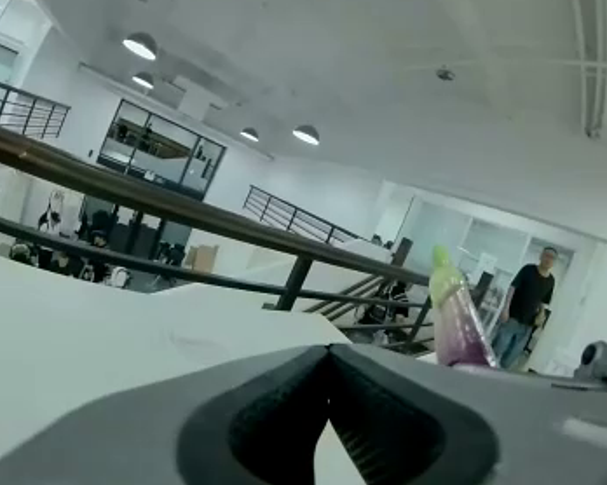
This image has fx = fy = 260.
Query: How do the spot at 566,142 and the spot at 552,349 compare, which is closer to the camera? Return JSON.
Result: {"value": "spot at 566,142"}
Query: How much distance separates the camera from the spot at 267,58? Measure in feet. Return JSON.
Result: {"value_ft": 14.7}
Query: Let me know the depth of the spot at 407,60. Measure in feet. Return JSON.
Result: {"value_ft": 10.8}
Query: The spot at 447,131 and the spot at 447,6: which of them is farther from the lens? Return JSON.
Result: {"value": "spot at 447,131"}
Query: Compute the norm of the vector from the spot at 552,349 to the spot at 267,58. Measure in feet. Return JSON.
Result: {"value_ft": 25.9}
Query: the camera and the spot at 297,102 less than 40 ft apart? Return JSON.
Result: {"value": true}
